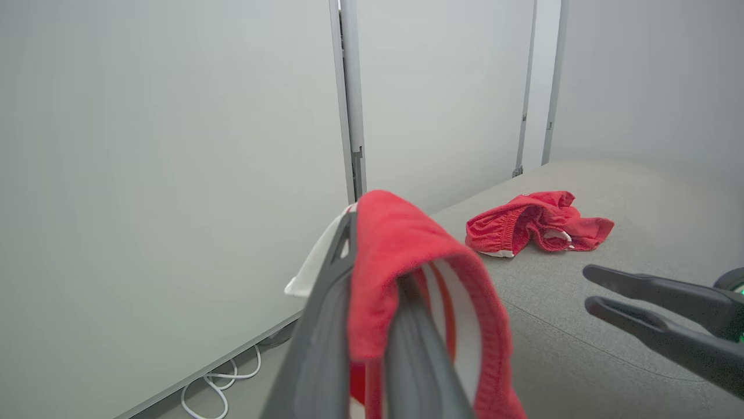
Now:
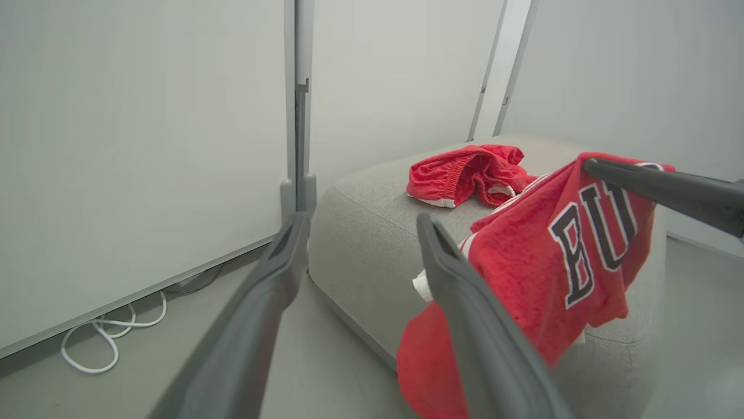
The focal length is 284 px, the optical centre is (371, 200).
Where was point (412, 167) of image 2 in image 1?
[468, 223]
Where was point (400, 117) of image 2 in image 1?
[445, 160]
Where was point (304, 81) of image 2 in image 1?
[358, 149]
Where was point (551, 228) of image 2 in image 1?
moved
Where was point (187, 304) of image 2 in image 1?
[277, 356]
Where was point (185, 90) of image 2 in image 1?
[269, 177]
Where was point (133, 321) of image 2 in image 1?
[236, 374]
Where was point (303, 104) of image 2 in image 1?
[359, 168]
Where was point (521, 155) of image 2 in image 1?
[571, 197]
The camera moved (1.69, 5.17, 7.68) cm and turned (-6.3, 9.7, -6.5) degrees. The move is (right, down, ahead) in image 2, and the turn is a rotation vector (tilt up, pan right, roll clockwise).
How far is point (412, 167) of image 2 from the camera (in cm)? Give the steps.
Match in image 1: (468, 223)
Lens distortion: small
Without the rotation = (468, 223) rotated by (6.3, -9.7, 6.5) degrees = (415, 199)
Parallax in y = 199 - 167 = 32 px
Pixels from centre = 199 - 200 = -1 px
Depth = (focal length · move down - pixels from centre · move ahead) / parallax = (284 · 5.17 - (-1) · 7.68) / 32 = (1468.28 - (-7.68)) / 32 = 1475.96 / 32 = 46.1 cm
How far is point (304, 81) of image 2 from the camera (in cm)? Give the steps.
Match in image 1: (358, 149)
Lens distortion: small
Without the rotation = (358, 149) rotated by (6.3, -9.7, 6.5) degrees = (316, 111)
Parallax in y = 111 - 81 = 30 px
Pixels from centre = 111 - 200 = -89 px
Depth = (focal length · move down - pixels from centre · move ahead) / parallax = (284 · 5.17 - (-89) · 7.68) / 30 = (1468.28 - (-683.52)) / 30 = 2151.8 / 30 = 71.7 cm
